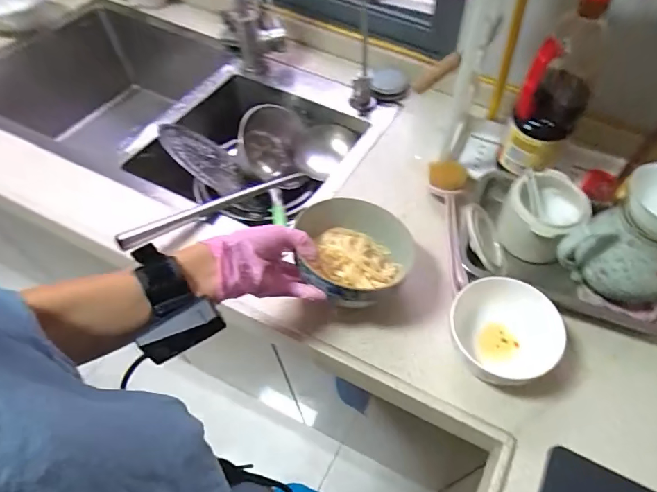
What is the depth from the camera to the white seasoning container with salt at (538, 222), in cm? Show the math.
Edges: (569, 178), (508, 253)
Physical size across the view ≈ 14.1 cm
Apparent size = √((569 - 508)² + (253 - 178)²) = 97 px
Focal length ≈ 410 px
Depth = focal length · physical size / apparent size = 410 · 14.1 / 97 = 59.6 cm
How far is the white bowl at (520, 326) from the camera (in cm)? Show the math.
Edges: (450, 331), (566, 331)
Physical size across the view ≈ 14.4 cm
Apparent size = 566 - 450 = 116 px
Depth = focal length · physical size / apparent size = 410 · 14.4 / 116 = 50.9 cm
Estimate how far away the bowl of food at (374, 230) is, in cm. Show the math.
Edges: (296, 257), (415, 257)
Physical size across the view ≈ 14.9 cm
Apparent size = 415 - 296 = 119 px
Depth = focal length · physical size / apparent size = 410 · 14.9 / 119 = 51.3 cm
